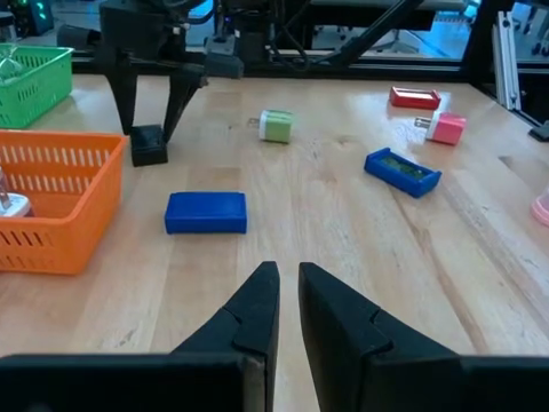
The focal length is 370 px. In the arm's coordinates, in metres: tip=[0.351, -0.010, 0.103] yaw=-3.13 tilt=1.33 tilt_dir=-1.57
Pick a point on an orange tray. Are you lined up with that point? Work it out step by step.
Orange tray: at (62, 166)
Spot straight below the gripper: below the picture
Error right in the picture ≈ -0.165 m
Error up in the picture ≈ 0.190 m
Picture right, in the arm's axes = (cos(yaw), sin(yaw)) = (cos(-3.13), sin(-3.13)) = (-1.000, -0.012)
Picture up, in the arm's axes = (-sin(yaw), cos(yaw)) = (0.012, -1.000)
Move = error right · picture right + error up · picture up = -0.165 · (-1.000, -0.012) + 0.190 · (0.012, -1.000) = (0.167, -0.188) m
New position = tip + move = (0.351, -0.010) + (0.167, -0.188) = (0.518, -0.198) m
Distance to move = √(0.167² + (-0.188)²) = 0.251 m
Lined up (within 0.02 m)? 0.251 ≥ 0.02, so no
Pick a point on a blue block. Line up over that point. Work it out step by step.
Blue block: at (201, 212)
Spot straight below the gripper: below the picture
Error right in the picture ≈ -0.047 m
Error up in the picture ≈ 0.153 m
Picture right, in the arm's axes = (cos(yaw), sin(yaw)) = (cos(-3.13), sin(-3.13)) = (-1.000, -0.012)
Picture up, in the arm's axes = (-sin(yaw), cos(yaw)) = (0.012, -1.000)
Move = error right · picture right + error up · picture up = -0.047 · (-1.000, -0.012) + 0.153 · (0.012, -1.000) = (0.049, -0.152) m
New position = tip + move = (0.351, -0.010) + (0.049, -0.152) = (0.400, -0.162) m
Distance to move = √(0.049² + (-0.152)²) = 0.160 m
Lined up before the move (within 0.02 m)? 0.160 ≥ 0.02, so no
